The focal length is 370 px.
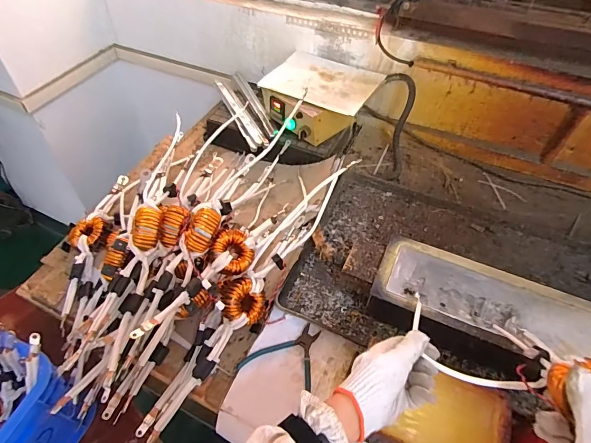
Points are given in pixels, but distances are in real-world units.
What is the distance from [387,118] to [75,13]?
1.09 m

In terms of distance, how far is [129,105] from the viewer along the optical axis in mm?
1374

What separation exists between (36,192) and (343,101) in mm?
1400

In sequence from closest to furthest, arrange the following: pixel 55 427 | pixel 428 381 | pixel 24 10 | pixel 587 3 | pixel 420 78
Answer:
pixel 428 381 → pixel 55 427 → pixel 587 3 → pixel 420 78 → pixel 24 10

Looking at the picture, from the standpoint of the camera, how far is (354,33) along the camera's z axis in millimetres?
940

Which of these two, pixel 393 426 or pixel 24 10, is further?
pixel 24 10

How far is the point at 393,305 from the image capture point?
59.5 centimetres

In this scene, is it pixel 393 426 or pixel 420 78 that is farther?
pixel 420 78

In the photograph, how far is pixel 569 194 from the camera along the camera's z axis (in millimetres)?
913

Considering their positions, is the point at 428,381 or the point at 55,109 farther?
the point at 55,109

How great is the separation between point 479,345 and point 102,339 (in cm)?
58.3

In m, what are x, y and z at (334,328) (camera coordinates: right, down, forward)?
(0.066, 0.186, 0.648)

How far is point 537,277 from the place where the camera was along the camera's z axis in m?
0.73

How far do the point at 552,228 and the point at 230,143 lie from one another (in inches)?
30.66

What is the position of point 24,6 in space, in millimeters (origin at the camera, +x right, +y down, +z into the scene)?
(-784, -622, 1059)

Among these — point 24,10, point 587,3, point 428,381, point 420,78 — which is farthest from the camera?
point 24,10

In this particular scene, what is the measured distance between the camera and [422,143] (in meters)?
1.01

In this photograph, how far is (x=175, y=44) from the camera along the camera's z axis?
1.18 metres

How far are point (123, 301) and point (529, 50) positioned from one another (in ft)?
3.05

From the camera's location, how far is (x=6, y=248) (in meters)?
1.59

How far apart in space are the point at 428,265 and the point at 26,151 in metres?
1.50

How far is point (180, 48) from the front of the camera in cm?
118.9

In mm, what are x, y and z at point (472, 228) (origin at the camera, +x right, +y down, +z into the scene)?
(372, 17, 812)
